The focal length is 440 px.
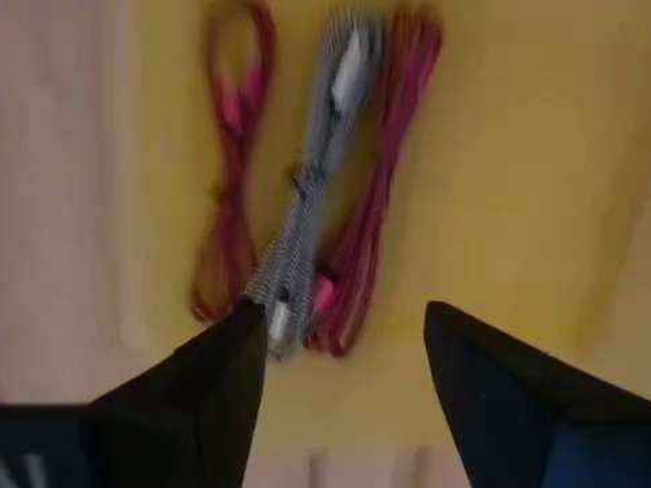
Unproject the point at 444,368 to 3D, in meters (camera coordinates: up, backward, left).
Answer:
(-0.027, -0.096, -0.026)

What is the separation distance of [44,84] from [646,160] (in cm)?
29.7

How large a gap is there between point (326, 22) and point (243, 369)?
0.166 meters

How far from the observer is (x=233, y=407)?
0.074 m

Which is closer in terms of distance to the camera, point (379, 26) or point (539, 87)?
point (379, 26)

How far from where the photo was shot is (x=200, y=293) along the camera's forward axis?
220mm

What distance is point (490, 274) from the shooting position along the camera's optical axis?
24.2 centimetres

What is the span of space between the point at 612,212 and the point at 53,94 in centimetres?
28.4

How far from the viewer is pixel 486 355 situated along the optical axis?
0.078 m

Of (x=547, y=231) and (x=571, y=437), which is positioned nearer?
(x=571, y=437)

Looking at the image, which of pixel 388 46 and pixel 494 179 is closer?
pixel 388 46

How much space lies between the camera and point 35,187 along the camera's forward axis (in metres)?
0.198

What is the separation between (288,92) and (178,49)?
5.1 centimetres

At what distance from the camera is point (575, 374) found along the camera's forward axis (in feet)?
0.229

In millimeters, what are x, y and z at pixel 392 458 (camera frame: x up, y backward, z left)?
(-134, -272, -42)

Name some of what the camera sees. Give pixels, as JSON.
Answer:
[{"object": "grey cable", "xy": [309, 204]}]

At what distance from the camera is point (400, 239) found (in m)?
0.229

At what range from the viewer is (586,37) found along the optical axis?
21.1 centimetres
